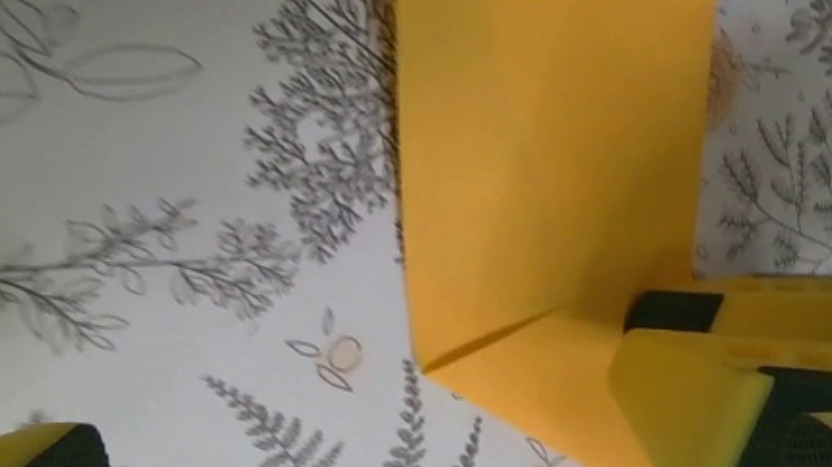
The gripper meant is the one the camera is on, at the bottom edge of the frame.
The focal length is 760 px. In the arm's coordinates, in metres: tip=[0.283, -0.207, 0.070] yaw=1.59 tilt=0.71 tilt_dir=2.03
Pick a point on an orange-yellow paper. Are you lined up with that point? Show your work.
Orange-yellow paper: at (559, 4)
Where the gripper would land, going straight down: (251, 326)
Gap right in the picture ≈ 0.074 m
Gap up in the picture ≈ 0.059 m
Picture right, in the arm's axes = (cos(yaw), sin(yaw)) = (cos(1.59), sin(1.59)) = (-0.019, 1.000)
Picture up, in the arm's axes = (-sin(yaw), cos(yaw)) = (-1.000, -0.019)
Move = gap right × picture right + gap up × picture up = 0.074 × (-0.019, 1.000) + 0.059 × (-1.000, -0.019) = (-0.060, 0.073) m
Target = tip + move = (0.283, -0.207) + (-0.060, 0.073) = (0.223, -0.134) m
Length of the move = √((-0.060)² + 0.073²) = 0.094 m
Lined up (within 0.02 m)? 0.094 ≥ 0.02, so no
